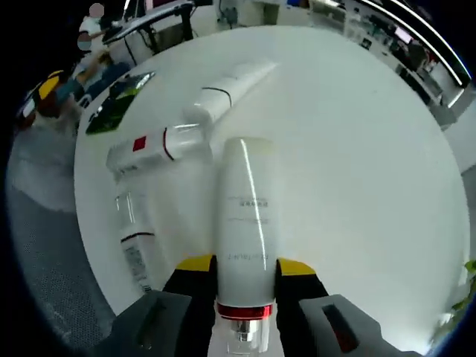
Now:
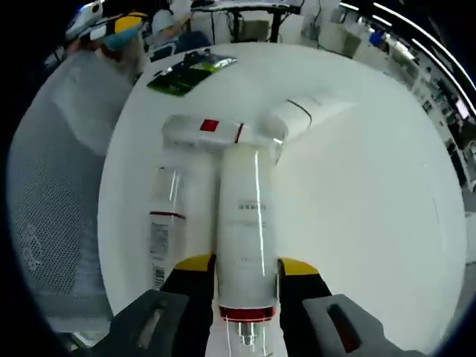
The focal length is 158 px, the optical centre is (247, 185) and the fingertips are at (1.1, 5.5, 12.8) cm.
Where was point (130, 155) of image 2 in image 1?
[93, 199]
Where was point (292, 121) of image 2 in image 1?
[212, 105]
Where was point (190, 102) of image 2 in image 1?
[123, 130]
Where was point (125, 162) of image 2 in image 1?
[91, 206]
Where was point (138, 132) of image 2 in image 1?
[92, 176]
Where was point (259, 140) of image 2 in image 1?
[183, 137]
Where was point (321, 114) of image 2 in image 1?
[241, 87]
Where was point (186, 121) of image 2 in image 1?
[123, 149]
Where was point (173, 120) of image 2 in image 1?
[111, 152]
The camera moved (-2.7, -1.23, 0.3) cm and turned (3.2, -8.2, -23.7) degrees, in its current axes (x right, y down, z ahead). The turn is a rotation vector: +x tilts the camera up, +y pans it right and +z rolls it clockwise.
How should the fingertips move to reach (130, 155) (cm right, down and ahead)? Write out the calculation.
In image 1: (93, 199)
Lens distortion: too large to triangulate
Estimated depth ≈ 15.9 cm
Right of the camera ≈ -14.9 cm
Down from the camera ≈ -3.8 cm
From the fingertips = (right, down, depth) - fingertips = (-14.9, -3.8, 15.9) - (1.1, 5.5, 12.8) = (-16.0, -9.3, 3.1) cm
Would the fingertips close on that exact spot? no
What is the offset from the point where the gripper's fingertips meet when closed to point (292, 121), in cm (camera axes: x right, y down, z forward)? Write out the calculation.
In image 1: (212, 105)
Lens distortion: too large to triangulate
Estimated depth ≈ 14.4 cm
Right of the camera ≈ 4.5 cm
Down from the camera ≈ -6.4 cm
From the fingertips = (right, down, depth) - fingertips = (4.5, -6.4, 14.4) - (1.1, 5.5, 12.8) = (3.4, -11.9, 1.6) cm
Would the fingertips close on that exact spot? no
